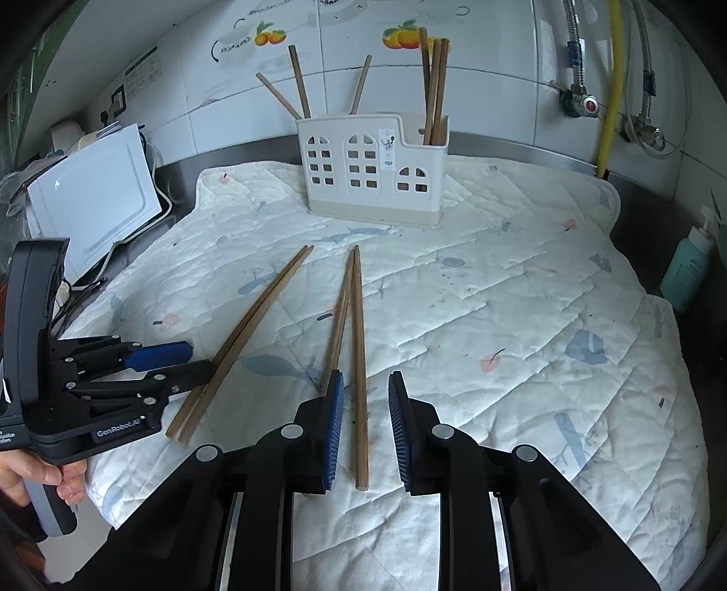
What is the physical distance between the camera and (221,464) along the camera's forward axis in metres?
0.06

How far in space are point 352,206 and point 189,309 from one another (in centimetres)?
23.7

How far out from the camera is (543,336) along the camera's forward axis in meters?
0.19

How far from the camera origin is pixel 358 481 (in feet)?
0.42

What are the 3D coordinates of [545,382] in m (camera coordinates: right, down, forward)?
(0.128, 0.051, 0.162)

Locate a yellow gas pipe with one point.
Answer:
(616, 86)

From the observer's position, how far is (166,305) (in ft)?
0.82

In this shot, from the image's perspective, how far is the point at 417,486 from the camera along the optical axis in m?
0.07

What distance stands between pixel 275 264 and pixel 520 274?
0.26 metres

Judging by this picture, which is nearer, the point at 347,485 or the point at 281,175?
the point at 347,485

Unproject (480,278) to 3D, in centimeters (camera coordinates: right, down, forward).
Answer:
(11.3, -2.9, 25.3)

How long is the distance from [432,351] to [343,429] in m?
0.08

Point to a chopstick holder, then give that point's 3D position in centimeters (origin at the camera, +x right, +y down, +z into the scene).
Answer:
(375, 171), at (1.5, -16.5, 30.8)

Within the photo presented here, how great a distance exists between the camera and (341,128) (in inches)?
11.11

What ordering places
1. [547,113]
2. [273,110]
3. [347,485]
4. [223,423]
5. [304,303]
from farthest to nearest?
[273,110] → [547,113] → [304,303] → [223,423] → [347,485]

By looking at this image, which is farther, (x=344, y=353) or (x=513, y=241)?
(x=513, y=241)

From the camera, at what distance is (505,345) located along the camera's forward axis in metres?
0.19

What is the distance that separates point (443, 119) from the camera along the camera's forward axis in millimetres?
274

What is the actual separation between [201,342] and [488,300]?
0.25 meters

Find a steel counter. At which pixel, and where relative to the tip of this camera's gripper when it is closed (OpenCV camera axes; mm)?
(535,157), offset (253, -259, 179)
